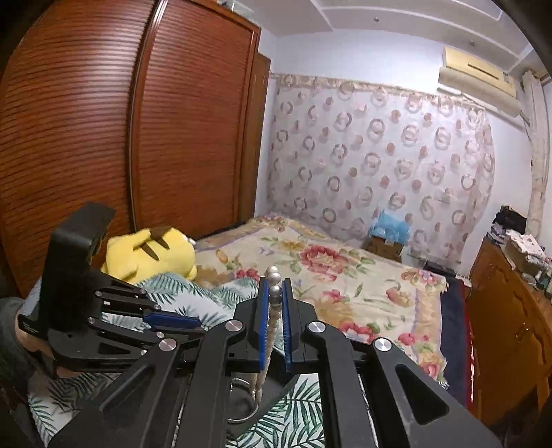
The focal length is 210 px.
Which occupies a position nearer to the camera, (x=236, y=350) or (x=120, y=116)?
(x=236, y=350)

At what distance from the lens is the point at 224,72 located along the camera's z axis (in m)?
0.92

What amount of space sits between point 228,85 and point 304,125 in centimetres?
113.0

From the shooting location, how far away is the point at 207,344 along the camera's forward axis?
0.07 metres

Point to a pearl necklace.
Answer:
(274,295)

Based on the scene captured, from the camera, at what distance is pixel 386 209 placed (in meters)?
1.79

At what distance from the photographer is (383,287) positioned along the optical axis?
96.2 cm

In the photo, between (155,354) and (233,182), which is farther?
(233,182)

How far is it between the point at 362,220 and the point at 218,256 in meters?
1.49

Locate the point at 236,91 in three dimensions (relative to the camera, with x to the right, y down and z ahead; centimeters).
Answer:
(-23.2, -84.4, 105.8)

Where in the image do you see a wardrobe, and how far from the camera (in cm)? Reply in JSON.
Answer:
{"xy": [104, 138], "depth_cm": 58.5}

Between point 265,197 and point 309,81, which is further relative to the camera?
point 265,197

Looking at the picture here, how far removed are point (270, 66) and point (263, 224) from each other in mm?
1884

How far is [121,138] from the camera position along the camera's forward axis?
2.157ft

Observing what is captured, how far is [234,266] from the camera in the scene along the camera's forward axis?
0.98 meters

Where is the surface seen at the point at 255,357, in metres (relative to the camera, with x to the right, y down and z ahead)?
(-0.007, 0.045, 0.067)

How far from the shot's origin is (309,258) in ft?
3.82

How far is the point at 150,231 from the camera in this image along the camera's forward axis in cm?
68.8

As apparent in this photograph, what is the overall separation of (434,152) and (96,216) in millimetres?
2088
